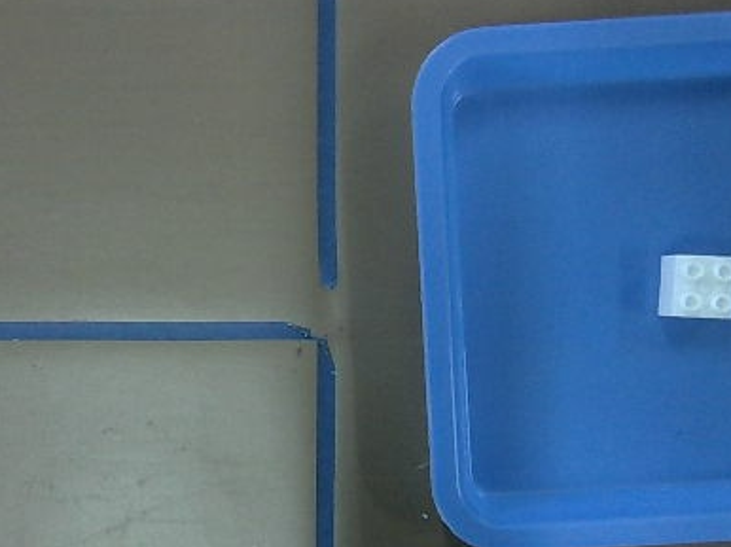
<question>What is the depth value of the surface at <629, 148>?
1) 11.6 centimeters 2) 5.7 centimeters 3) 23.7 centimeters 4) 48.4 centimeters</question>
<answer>4</answer>
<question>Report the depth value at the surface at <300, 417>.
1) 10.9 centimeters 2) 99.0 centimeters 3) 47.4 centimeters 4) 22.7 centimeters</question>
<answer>3</answer>
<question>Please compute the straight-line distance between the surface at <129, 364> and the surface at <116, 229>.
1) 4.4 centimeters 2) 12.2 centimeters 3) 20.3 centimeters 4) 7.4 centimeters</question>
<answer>4</answer>
